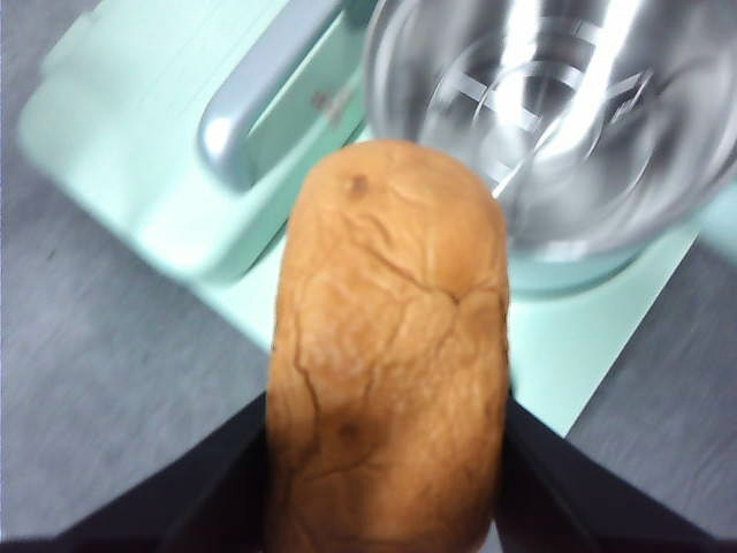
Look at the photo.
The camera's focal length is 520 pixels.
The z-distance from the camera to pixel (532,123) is 25.7 cm.
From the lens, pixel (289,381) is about 8.8 cm away.
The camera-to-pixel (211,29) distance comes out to 29.5 cm.
